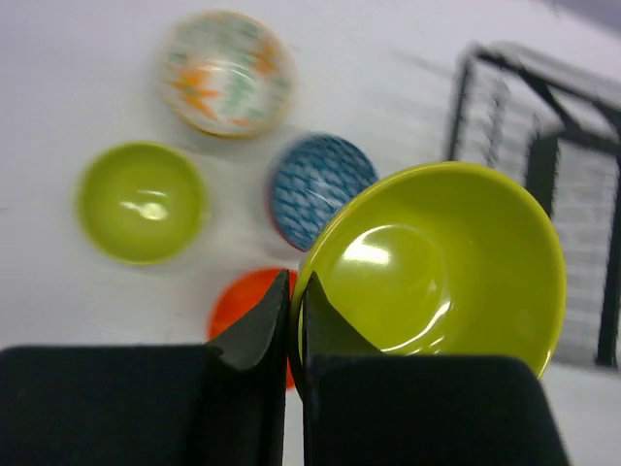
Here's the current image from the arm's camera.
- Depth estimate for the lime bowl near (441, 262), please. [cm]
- around 17.9 centimeters
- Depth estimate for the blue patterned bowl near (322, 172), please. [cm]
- around 38.1 centimeters
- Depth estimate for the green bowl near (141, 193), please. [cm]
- around 36.2 centimeters
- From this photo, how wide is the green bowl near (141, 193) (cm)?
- around 11.1 centimeters
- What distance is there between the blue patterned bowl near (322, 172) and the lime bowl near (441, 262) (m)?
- around 0.223 meters
